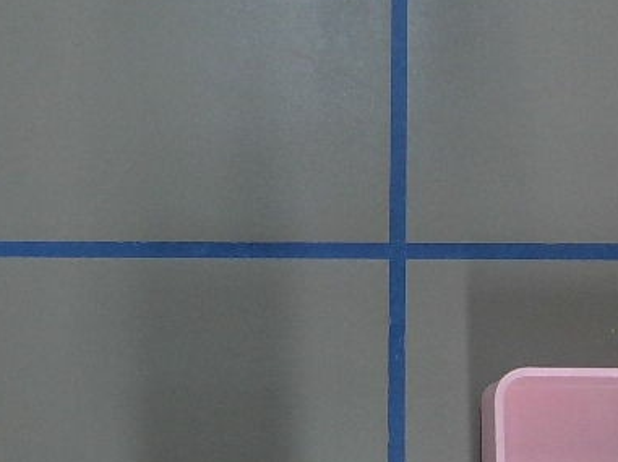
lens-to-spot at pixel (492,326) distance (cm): 44.4
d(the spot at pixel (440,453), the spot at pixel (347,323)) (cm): 9.3
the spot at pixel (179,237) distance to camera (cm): 46.7
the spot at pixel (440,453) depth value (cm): 43.4
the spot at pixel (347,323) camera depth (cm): 45.0
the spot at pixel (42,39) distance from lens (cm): 49.7
